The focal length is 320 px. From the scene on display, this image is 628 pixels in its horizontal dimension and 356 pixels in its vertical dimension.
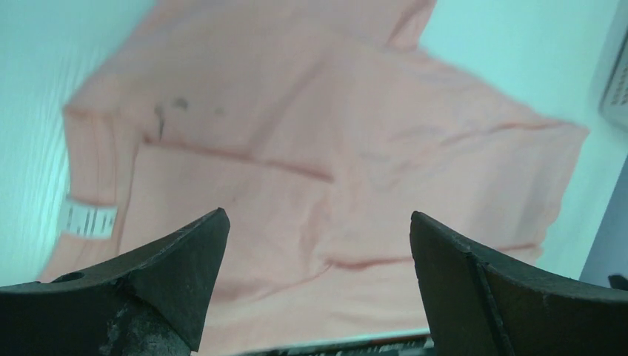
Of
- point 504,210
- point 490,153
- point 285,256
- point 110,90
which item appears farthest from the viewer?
point 504,210

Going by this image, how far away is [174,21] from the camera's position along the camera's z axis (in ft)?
0.760

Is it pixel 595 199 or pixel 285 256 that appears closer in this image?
pixel 285 256

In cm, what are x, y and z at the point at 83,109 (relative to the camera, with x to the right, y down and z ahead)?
(-16.5, -5.0, 22.1)

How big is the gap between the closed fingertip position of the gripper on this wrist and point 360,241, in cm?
22.2

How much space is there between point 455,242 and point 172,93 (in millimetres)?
226

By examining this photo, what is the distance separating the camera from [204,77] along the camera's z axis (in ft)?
0.818

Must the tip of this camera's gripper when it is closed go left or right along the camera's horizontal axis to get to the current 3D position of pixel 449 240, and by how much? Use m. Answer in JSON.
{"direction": "right", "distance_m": 0.045}

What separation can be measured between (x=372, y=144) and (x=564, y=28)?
33.7 cm

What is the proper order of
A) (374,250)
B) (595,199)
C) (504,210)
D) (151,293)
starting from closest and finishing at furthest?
1. (151,293)
2. (374,250)
3. (504,210)
4. (595,199)

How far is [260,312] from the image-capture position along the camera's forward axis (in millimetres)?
326

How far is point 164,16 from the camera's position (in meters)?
0.229

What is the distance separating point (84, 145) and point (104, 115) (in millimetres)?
26

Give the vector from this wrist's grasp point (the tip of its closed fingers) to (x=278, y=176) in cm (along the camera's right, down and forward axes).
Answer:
(-3.7, -2.1, 14.8)

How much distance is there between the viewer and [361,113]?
1.051 ft

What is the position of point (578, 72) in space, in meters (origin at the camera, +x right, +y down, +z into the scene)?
(0.379, -0.160, 0.464)

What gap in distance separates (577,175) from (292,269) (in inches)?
20.43

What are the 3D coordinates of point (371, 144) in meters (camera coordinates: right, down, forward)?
(0.054, -0.038, 0.334)

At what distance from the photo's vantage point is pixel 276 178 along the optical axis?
0.297 metres

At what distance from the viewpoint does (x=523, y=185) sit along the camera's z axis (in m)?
0.473

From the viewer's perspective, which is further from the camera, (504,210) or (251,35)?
(504,210)

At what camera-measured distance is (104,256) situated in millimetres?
250

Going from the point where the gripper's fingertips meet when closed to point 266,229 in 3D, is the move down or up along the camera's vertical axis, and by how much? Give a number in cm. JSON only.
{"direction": "down", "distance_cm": 2.9}

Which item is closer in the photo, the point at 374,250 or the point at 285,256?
the point at 285,256

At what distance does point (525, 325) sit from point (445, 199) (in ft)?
1.177

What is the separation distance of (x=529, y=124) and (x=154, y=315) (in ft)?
1.659

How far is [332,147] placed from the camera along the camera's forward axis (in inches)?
12.39
